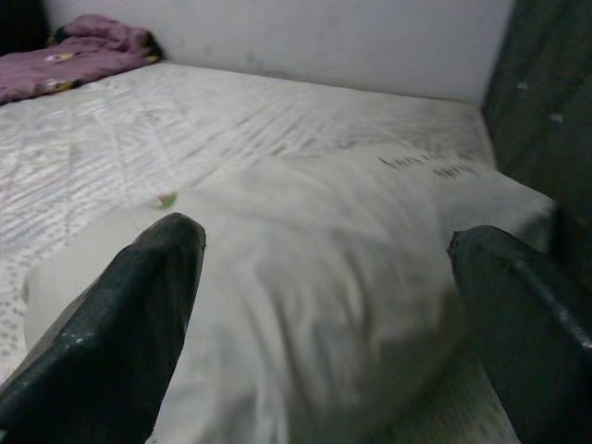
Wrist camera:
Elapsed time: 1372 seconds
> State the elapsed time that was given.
The elapsed time is 1372 seconds.
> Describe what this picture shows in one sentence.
Two dark gripper fingers are in front of a pale pillow lying on a light patterned sheet, with a bunched purple cloth in the background near a pale wall.
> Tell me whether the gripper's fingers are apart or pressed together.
The gripper's fingers are apart.
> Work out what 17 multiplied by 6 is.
17 multiplied by 6 is 102.
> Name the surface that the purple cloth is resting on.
A light patterned sheet, apparently on a bed
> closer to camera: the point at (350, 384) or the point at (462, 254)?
point at (462, 254)
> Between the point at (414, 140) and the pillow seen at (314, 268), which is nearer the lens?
pillow seen at (314, 268)
